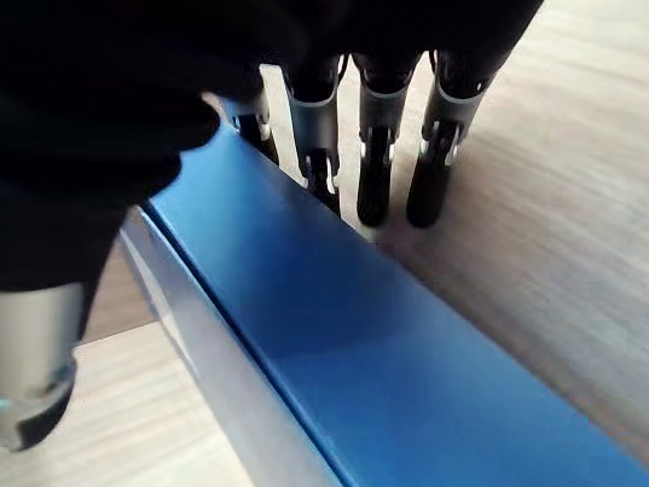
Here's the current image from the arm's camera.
(1) Next: pixel (x=484, y=255) or pixel (x=15, y=311), which is closer to the camera?
Solution: pixel (x=15, y=311)
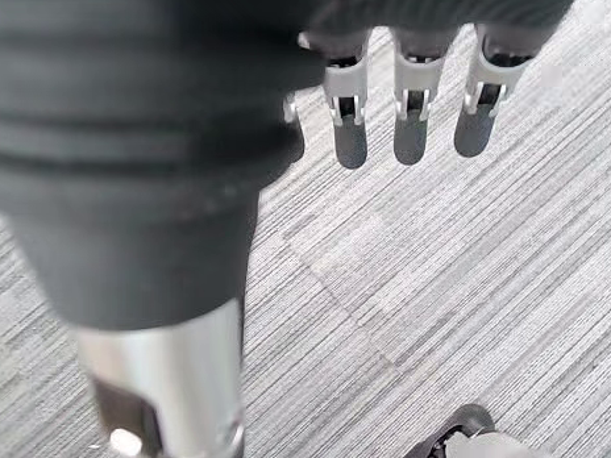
(2) Next: pixel (x=419, y=208) or pixel (x=257, y=129), which is closer to the camera?
Solution: pixel (x=257, y=129)
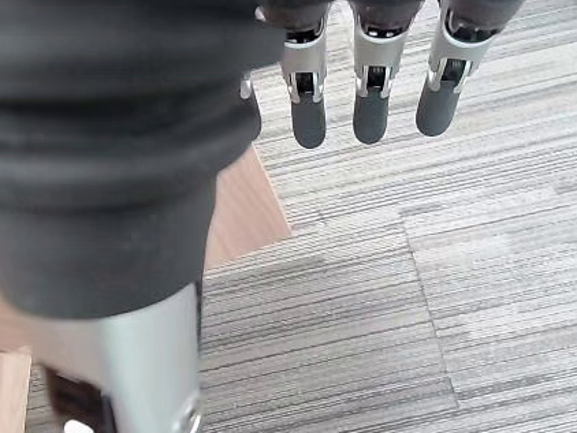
(3) Next: pixel (x=423, y=424) or pixel (x=436, y=185), which is closer to the camera?
Solution: pixel (x=423, y=424)
